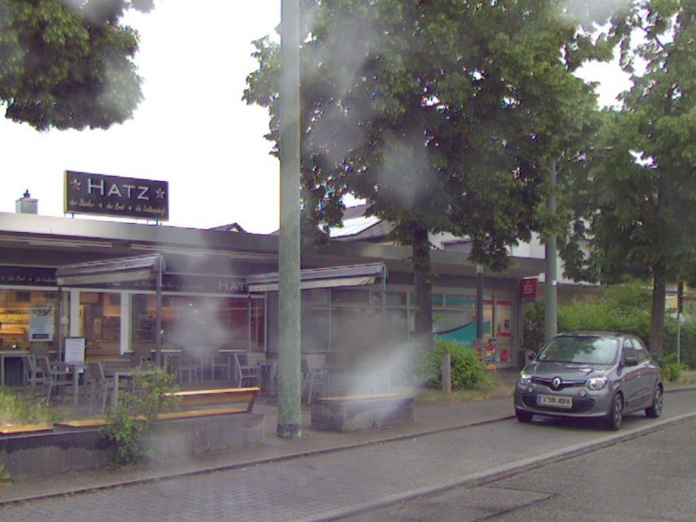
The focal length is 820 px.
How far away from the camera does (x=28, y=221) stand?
60.1 feet

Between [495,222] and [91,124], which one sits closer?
[91,124]

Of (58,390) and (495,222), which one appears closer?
(58,390)

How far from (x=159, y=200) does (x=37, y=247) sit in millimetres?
3272

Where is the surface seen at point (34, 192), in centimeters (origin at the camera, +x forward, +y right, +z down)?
(2611, -1025, -218)

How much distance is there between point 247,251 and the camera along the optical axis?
22.4 m

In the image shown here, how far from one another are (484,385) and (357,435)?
973 centimetres

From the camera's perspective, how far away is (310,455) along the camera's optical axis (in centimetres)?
974

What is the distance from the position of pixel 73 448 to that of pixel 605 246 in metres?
20.5

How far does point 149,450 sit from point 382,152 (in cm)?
1044

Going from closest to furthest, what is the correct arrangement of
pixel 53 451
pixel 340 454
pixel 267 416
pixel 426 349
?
pixel 53 451 < pixel 340 454 < pixel 267 416 < pixel 426 349

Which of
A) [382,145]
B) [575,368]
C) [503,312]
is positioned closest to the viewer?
[575,368]

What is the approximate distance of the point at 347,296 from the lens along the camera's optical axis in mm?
26295

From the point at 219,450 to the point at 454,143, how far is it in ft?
39.6

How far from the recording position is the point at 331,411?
12226 millimetres

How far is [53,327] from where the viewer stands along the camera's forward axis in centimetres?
1686

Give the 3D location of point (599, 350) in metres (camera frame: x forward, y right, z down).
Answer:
(14.75, 4.25, 1.50)

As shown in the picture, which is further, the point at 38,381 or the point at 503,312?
the point at 503,312

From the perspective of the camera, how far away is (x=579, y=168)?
26.5 meters

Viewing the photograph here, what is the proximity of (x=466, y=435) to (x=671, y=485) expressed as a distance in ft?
12.0

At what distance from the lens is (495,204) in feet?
66.2

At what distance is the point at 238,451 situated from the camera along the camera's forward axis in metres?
9.91

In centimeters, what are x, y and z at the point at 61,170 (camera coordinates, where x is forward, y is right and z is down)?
(1935, -691, -212)
